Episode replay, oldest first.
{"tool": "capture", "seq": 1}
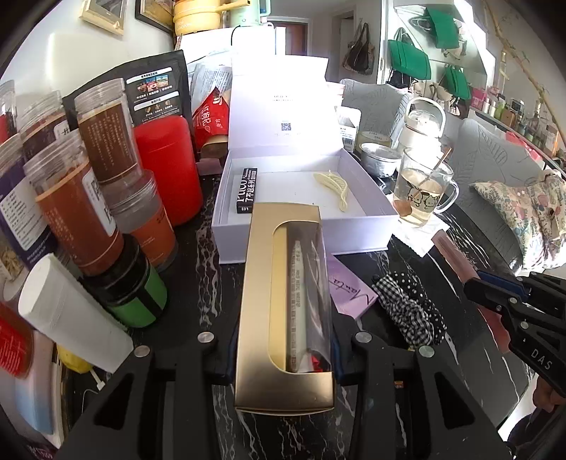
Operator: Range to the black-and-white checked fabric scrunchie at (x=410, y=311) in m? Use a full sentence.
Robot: In camera coordinates, the black-and-white checked fabric scrunchie at (x=410, y=311) has a depth of 0.178 meters.
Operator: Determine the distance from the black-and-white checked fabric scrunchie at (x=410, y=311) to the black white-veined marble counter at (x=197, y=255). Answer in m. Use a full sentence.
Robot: The real-world distance between the black-and-white checked fabric scrunchie at (x=410, y=311) and the black white-veined marble counter at (x=197, y=255) is approximately 0.257 meters.
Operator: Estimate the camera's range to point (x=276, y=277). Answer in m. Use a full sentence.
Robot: Along the camera's viewing axis, point (x=276, y=277) is 0.090 meters out.
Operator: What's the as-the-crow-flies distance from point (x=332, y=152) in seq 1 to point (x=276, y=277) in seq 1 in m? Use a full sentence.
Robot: Measured in 3D, the distance from point (x=332, y=152) in seq 1 to point (x=276, y=277) in seq 1 is 0.376 meters.
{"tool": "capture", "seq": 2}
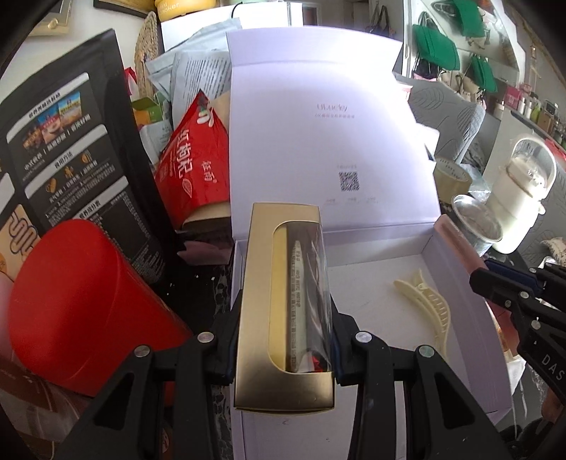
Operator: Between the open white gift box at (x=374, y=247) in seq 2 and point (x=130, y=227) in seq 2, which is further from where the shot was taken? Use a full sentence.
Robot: Of point (x=130, y=227) in seq 2 and the open white gift box at (x=374, y=247) in seq 2, the one farther from the camera is the open white gift box at (x=374, y=247) in seq 2.
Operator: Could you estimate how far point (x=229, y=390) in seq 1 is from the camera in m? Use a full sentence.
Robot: The range from the camera to point (x=229, y=390) in seq 1 is 0.154 meters.
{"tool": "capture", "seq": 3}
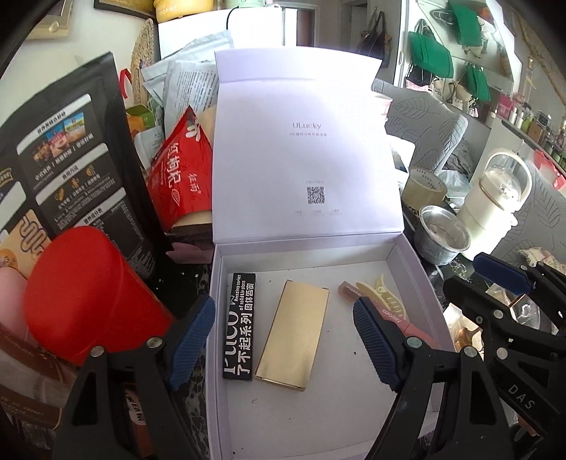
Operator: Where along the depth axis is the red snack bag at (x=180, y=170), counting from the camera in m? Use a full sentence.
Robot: The depth of the red snack bag at (x=180, y=170) is 0.228 meters.
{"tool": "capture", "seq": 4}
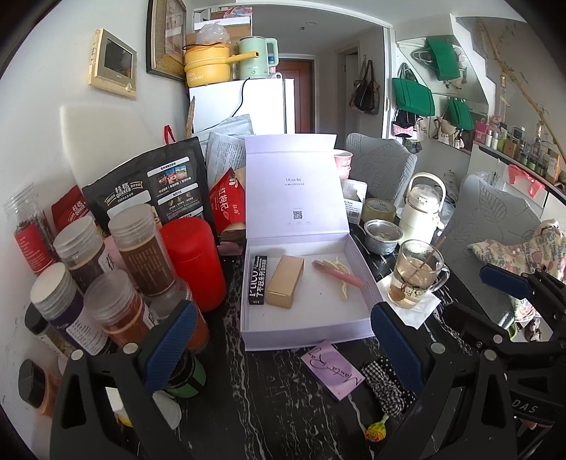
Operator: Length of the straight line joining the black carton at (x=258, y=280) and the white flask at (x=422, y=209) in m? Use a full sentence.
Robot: The black carton at (x=258, y=280) and the white flask at (x=422, y=209) are 0.392 meters apart.
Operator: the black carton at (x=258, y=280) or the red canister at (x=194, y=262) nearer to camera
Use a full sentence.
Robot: Of the black carton at (x=258, y=280) and the red canister at (x=194, y=262), the lower depth value goes to the red canister.
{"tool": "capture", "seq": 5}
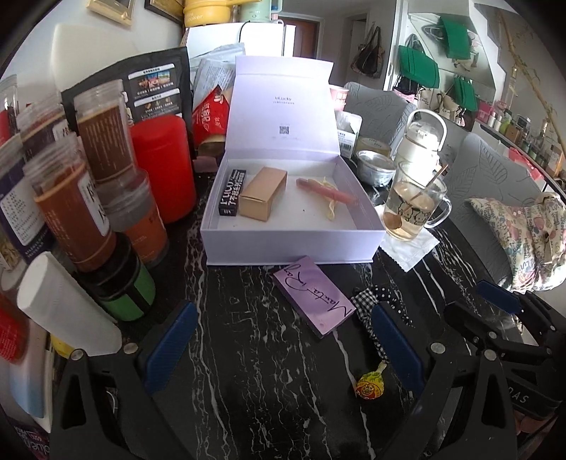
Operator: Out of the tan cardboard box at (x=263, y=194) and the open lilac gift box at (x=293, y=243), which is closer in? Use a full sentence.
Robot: Between the tan cardboard box at (x=263, y=194) and the open lilac gift box at (x=293, y=243), the lens is nearest to the open lilac gift box.
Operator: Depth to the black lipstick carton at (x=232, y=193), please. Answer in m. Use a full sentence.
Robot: The camera is separated from the black lipstick carton at (x=232, y=193) by 0.337 meters.
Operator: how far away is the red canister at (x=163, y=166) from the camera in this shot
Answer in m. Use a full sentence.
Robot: Looking through the camera, the red canister at (x=163, y=166) is about 0.244 meters away.
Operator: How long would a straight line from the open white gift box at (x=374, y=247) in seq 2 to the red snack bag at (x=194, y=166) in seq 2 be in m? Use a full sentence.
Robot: distance from the open white gift box at (x=374, y=247) in seq 2 to the red snack bag at (x=194, y=166) in seq 2 is roughly 0.204 meters
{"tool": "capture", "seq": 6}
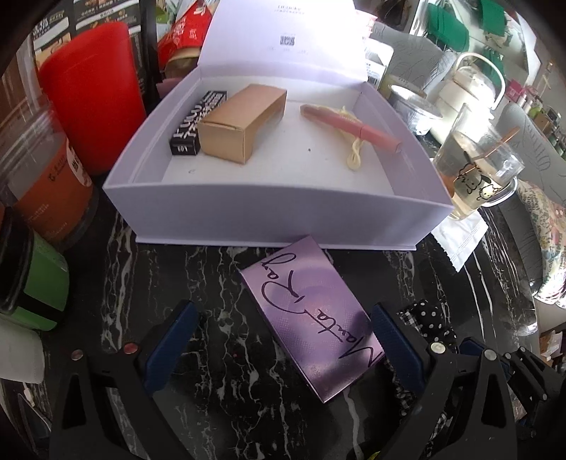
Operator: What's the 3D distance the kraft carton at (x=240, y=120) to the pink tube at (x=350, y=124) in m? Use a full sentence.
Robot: The distance from the kraft carton at (x=240, y=120) to the pink tube at (x=350, y=124) is 0.108 meters.
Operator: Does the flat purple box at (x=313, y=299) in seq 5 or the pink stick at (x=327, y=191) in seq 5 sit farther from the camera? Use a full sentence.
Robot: Seen from the camera, of the flat purple box at (x=313, y=299) in seq 5 and the pink stick at (x=327, y=191) in seq 5 the further one is the pink stick.
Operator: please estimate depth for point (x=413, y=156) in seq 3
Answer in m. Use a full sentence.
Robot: The distance between the lens and point (x=413, y=156) in seq 3 is 0.503 meters.
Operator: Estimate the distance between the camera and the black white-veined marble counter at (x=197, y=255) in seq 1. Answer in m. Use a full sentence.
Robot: In camera coordinates, the black white-veined marble counter at (x=197, y=255) in seq 1 has a depth of 0.267 meters.
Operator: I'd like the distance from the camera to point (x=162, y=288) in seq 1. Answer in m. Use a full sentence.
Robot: The estimated depth of point (x=162, y=288) in seq 1 from the camera is 0.208 meters.
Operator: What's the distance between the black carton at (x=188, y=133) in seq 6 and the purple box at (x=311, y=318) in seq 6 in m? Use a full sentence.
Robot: Measured in 3D, the distance from the black carton at (x=188, y=133) in seq 6 to the purple box at (x=311, y=318) in seq 6 is 0.182 meters.
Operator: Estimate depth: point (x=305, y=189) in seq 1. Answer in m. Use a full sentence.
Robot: Measured from the camera, point (x=305, y=189) in seq 1 is 0.373 meters away.
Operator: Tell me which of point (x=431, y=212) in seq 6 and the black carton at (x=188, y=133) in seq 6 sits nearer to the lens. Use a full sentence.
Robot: Of point (x=431, y=212) in seq 6 and the black carton at (x=188, y=133) in seq 6, the shallower in depth is point (x=431, y=212) in seq 6.
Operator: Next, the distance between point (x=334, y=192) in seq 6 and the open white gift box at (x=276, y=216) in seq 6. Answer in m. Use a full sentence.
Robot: In the real scene, point (x=334, y=192) in seq 6 and the open white gift box at (x=276, y=216) in seq 6 are separated by 0.035 meters, point to point.
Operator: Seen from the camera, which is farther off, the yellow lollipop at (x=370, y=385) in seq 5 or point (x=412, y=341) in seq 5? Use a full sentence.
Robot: Comparing the yellow lollipop at (x=370, y=385) in seq 5 with point (x=412, y=341) in seq 5, the object at greater depth is the yellow lollipop at (x=370, y=385) in seq 5.
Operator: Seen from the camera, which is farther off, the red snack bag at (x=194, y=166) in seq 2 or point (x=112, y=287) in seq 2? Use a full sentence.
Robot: Ranking the red snack bag at (x=194, y=166) in seq 2 and point (x=112, y=287) in seq 2 by depth, the farther comes out as the red snack bag at (x=194, y=166) in seq 2.
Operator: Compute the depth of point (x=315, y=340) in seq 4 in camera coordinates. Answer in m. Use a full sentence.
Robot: The camera sees point (x=315, y=340) in seq 4 at a depth of 0.303 meters.
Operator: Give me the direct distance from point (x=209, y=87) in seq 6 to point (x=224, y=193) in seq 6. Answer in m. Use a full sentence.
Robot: The distance from point (x=209, y=87) in seq 6 to point (x=224, y=193) in seq 6 is 0.225 meters.
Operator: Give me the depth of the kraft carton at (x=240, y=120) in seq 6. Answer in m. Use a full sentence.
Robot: The distance from the camera to the kraft carton at (x=240, y=120) in seq 6 comes out to 0.152 meters.
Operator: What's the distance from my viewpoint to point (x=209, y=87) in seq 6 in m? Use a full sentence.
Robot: Looking through the camera, point (x=209, y=87) in seq 6 is about 0.223 meters away.
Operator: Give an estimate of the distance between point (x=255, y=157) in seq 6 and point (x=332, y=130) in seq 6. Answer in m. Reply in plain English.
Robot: Straight-line distance, point (x=255, y=157) in seq 6 to point (x=332, y=130) in seq 6: 0.106 meters.
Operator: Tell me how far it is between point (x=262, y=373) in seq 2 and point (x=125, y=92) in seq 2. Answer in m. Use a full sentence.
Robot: distance from point (x=262, y=373) in seq 2 to point (x=125, y=92) in seq 2 is roughly 0.205 meters
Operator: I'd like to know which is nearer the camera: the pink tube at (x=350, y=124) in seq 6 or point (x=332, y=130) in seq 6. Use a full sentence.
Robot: Comparing the pink tube at (x=350, y=124) in seq 6 with point (x=332, y=130) in seq 6, the nearer to the camera is the pink tube at (x=350, y=124) in seq 6.
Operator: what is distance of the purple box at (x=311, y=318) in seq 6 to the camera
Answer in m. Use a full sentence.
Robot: The purple box at (x=311, y=318) in seq 6 has a depth from the camera of 0.111 meters.
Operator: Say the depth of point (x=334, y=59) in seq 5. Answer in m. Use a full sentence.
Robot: Judging by eye, point (x=334, y=59) in seq 5 is 2.310 meters from the camera.
